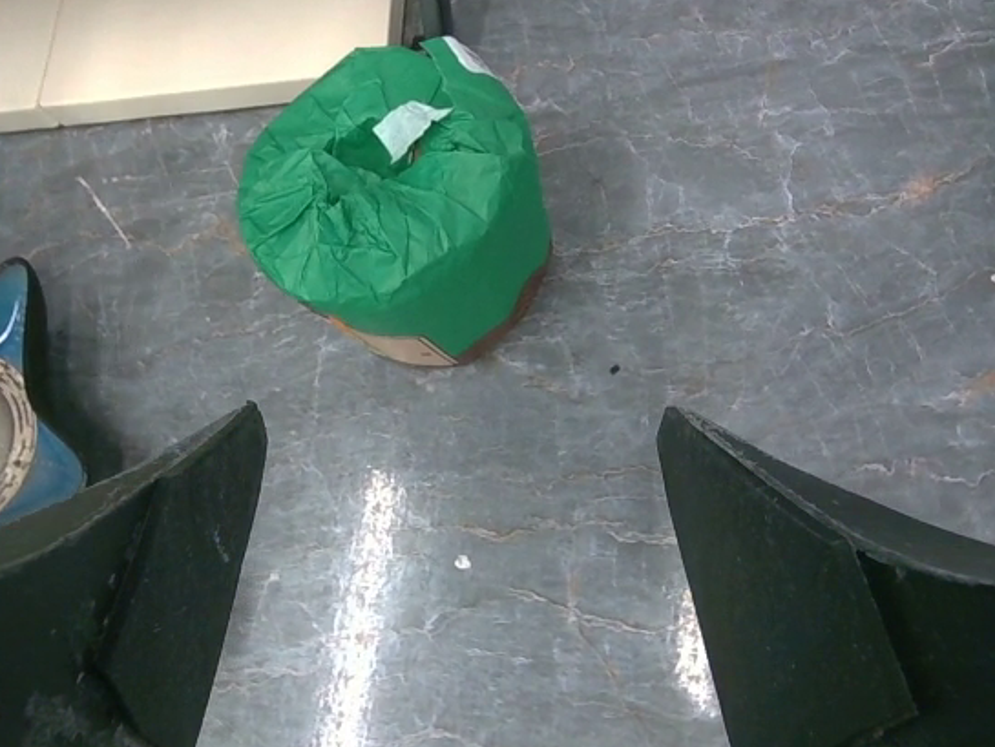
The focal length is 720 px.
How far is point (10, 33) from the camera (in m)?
0.466
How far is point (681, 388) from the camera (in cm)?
34.9
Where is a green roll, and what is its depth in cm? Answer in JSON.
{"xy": [395, 225], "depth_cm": 25.9}
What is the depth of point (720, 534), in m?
0.115
